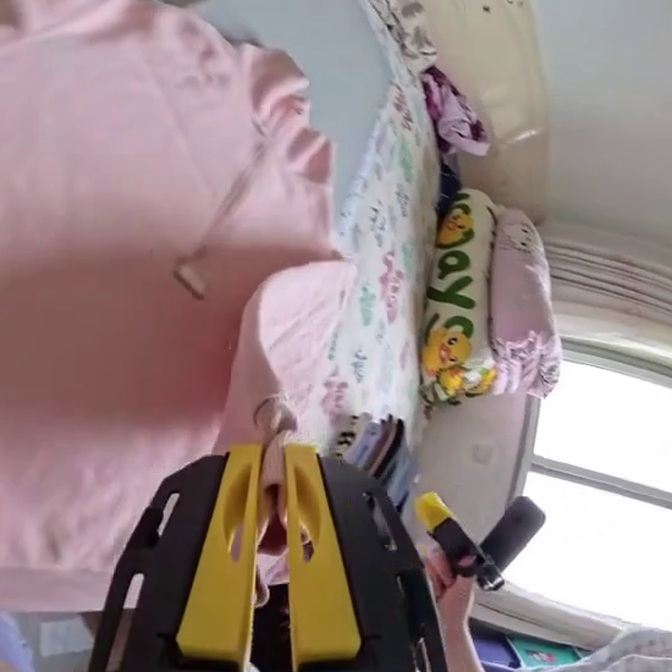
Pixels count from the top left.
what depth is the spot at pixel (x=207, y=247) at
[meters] Roughly 0.390 meters.
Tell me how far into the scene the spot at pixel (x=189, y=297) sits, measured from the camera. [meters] Roughly 0.367 meters.
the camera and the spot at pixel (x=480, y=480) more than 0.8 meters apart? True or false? True
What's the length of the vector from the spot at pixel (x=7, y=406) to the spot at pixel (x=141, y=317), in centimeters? I get 15.3 centimeters.
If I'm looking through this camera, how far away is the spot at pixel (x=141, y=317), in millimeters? Depth: 307 millimeters.
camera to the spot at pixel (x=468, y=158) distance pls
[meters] Somewhere near 2.052 meters.
